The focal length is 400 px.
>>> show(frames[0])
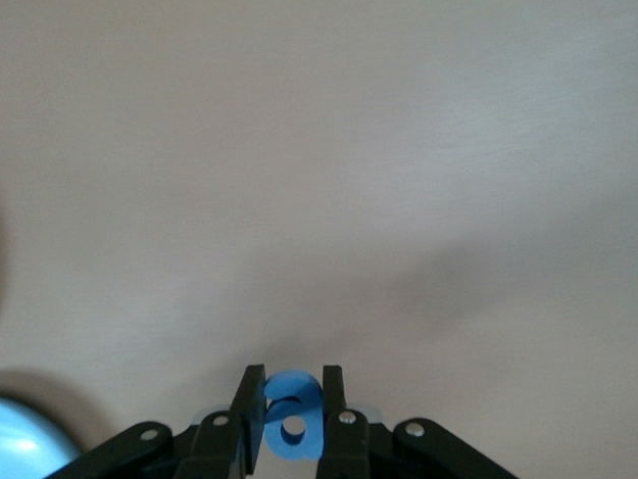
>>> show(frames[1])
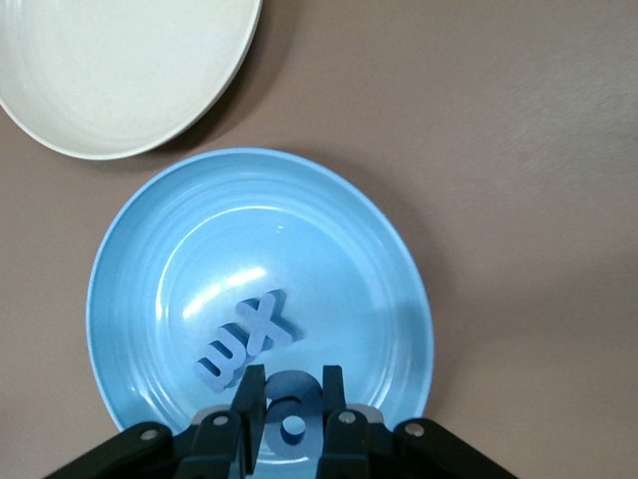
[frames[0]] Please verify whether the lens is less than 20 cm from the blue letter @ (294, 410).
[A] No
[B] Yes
[B]

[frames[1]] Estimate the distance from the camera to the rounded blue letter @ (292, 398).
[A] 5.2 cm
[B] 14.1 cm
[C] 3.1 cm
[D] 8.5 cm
[B]

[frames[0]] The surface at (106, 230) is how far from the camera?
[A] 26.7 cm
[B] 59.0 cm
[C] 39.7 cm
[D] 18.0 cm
[A]

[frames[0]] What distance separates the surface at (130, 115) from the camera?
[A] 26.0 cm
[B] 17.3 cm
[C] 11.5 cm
[A]

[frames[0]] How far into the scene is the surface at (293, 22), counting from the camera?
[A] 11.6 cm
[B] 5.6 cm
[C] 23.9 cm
[C]

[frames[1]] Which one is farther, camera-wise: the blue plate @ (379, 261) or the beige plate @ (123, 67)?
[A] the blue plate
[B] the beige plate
[B]

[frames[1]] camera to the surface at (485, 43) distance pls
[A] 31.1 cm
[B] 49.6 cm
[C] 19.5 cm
[C]

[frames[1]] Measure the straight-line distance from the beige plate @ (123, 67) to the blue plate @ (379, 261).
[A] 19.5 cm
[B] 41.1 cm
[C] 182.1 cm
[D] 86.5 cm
[A]

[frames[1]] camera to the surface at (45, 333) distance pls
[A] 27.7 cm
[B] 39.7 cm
[A]

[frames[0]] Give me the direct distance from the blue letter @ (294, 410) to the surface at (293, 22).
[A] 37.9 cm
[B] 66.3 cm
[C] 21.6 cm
[C]

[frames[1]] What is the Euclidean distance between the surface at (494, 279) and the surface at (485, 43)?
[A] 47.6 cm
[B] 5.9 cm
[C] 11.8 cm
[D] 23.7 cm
[C]

